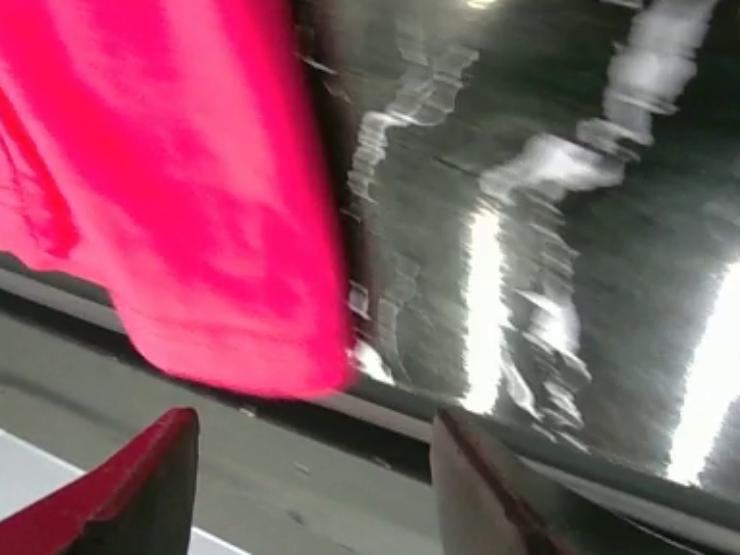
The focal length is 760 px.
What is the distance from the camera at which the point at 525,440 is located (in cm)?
19.0

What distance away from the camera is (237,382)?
0.20 metres

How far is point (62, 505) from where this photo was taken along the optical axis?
3.57 inches

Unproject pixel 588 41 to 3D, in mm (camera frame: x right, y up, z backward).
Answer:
(32, 35, -116)

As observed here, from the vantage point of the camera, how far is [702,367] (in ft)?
0.48

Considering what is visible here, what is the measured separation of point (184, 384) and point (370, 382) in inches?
3.28

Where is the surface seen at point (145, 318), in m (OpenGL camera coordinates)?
(-0.058, -0.011, -0.193)

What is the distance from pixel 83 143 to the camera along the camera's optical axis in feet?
0.54

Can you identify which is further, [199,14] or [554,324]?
[554,324]

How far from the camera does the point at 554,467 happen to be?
0.638 feet

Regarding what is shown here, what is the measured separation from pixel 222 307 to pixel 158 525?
0.08m

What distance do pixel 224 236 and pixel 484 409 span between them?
7.7 cm

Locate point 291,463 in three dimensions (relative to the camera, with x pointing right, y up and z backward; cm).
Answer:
(-2.7, -6.5, -26.0)

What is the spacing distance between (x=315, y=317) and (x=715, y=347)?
3.34 inches

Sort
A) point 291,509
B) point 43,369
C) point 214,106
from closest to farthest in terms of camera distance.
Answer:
point 214,106
point 291,509
point 43,369

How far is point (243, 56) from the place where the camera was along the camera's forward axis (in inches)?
5.28

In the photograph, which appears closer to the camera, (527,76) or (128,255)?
(527,76)

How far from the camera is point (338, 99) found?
14.5 cm

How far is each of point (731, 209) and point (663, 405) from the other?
5.2cm

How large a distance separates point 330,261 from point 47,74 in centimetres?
7.2

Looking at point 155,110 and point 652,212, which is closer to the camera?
point 652,212

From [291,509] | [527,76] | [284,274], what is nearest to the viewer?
[527,76]

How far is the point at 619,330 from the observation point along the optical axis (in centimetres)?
15.1
